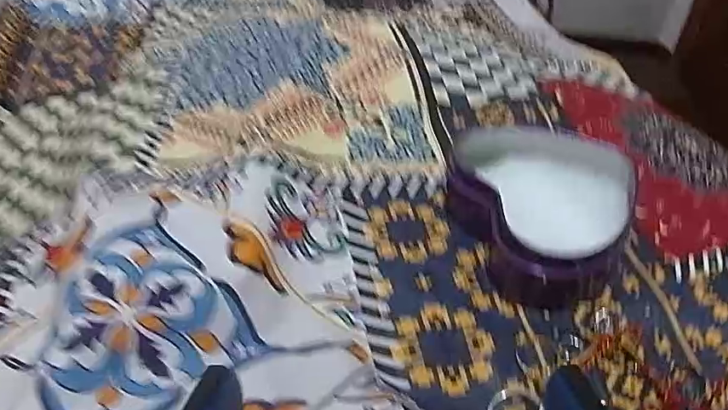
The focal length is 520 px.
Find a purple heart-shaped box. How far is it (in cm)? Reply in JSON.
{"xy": [547, 200], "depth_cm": 24.9}
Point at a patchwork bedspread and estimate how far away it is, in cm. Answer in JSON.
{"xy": [182, 158], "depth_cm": 26.6}
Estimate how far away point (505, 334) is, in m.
0.218
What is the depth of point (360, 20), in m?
0.401
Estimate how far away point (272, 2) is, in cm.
53.3
